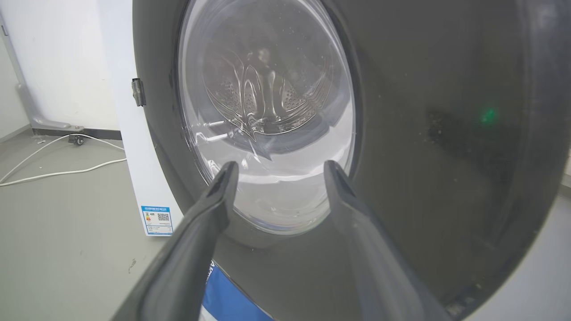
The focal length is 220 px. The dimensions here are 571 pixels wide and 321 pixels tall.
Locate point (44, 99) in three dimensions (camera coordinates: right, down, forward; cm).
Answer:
(-103.5, -23.5, 89.7)

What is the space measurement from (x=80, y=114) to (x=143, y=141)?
0.817 metres

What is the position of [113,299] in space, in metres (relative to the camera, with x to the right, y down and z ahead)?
(-0.389, 0.335, 0.480)

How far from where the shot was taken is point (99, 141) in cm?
100.8

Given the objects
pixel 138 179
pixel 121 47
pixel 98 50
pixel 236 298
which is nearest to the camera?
pixel 121 47

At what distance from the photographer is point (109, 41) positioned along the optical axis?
35.3cm

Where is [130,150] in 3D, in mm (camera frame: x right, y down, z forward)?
(-326, -6, 461)

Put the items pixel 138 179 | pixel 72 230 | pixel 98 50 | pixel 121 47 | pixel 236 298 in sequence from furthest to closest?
1. pixel 98 50
2. pixel 72 230
3. pixel 138 179
4. pixel 236 298
5. pixel 121 47

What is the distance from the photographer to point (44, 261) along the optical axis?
1.717ft

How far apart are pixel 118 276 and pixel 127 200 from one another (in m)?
0.282

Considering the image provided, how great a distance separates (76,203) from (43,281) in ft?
0.898

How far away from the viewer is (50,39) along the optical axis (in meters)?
0.788

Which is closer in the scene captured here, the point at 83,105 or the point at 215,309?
the point at 215,309

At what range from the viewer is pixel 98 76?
0.888 m

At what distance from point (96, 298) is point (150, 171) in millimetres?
319

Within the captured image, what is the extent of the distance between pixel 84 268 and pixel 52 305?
9.4cm

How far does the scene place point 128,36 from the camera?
351mm

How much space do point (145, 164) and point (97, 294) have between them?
32.7 centimetres

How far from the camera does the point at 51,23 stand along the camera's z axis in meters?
0.763

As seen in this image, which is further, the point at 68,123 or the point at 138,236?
the point at 68,123

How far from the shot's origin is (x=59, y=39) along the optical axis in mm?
794

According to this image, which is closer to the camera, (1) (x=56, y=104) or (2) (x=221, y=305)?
(2) (x=221, y=305)

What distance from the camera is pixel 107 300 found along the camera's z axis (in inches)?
18.80
